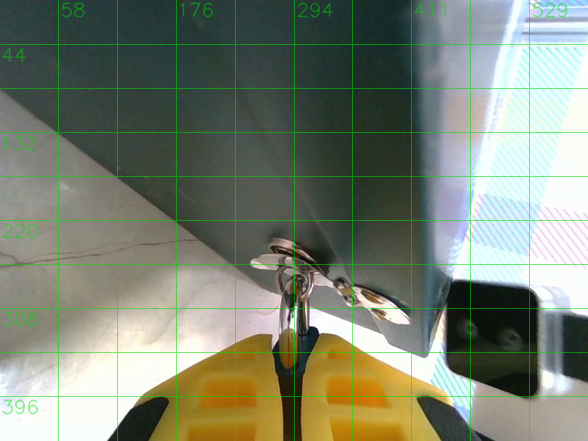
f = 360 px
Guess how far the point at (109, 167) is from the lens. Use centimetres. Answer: 8.2 cm
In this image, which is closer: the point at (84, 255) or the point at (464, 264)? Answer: the point at (84, 255)
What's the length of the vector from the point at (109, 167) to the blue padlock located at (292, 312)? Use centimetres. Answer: 5.4 cm
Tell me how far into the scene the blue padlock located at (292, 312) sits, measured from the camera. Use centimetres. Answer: 8.4 cm
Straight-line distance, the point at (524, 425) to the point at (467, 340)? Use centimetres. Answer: 54.2 cm
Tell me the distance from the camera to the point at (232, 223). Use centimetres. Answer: 8.7 cm
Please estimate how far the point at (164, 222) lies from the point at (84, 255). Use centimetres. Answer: 2.4 cm
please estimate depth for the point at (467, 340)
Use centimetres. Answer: 15.5 cm
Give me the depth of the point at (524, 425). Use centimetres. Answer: 54.1 cm
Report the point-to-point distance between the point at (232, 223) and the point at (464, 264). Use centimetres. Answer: 61.3 cm
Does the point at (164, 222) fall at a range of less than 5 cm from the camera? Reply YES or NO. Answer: NO
